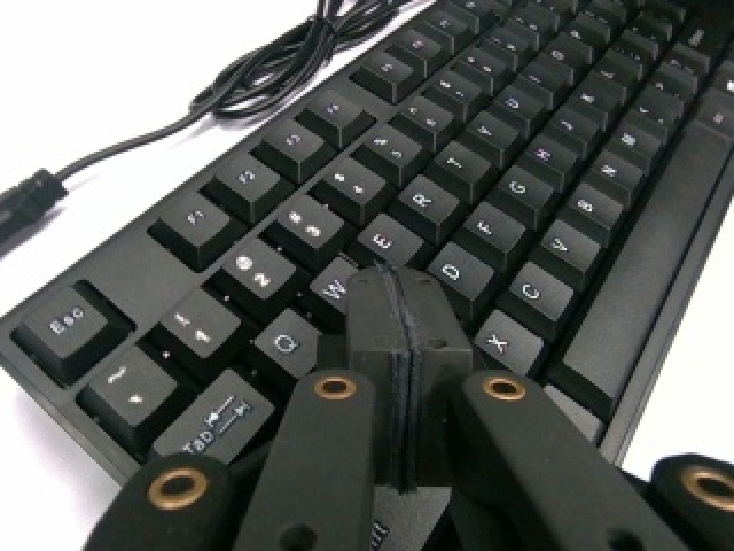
### Which of these is closer to the viewer: point [439, 432] or point [349, 214]? Reply in plain English.
Of point [439, 432] and point [349, 214], the lower depth value goes to point [439, 432].

### Given point [395, 63] and point [613, 453], return the one farther from the camera. Reply in plain English.
Of point [395, 63] and point [613, 453], the camera is farther from point [395, 63].

### Say the depth of point [331, 272]. Reply in plain English.
The z-distance from the camera to point [331, 272] is 12.3 centimetres.

### Depth to point [177, 297], please. Reply in plain English.
The camera is separated from point [177, 297] by 11.5 centimetres.

### Distance of point [248, 191] from the lens? Reply in plain English.
The depth at point [248, 191] is 13.1 centimetres.

### Compute the norm of the vector from point [349, 214] to point [613, 453]. Reply in plain English.
Measured point to point, point [349, 214] and point [613, 453] are 8.4 centimetres apart.

